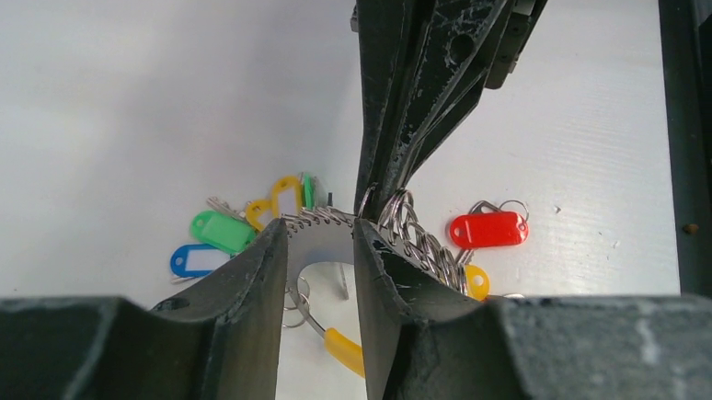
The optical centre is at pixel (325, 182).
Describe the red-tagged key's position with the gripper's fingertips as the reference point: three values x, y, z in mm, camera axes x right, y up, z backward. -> 110, -12, -101
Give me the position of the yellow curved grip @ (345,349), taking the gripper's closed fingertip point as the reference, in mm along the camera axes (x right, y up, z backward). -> 13, -76, -71
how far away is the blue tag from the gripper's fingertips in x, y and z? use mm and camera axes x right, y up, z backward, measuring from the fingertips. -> -84, -34, -115
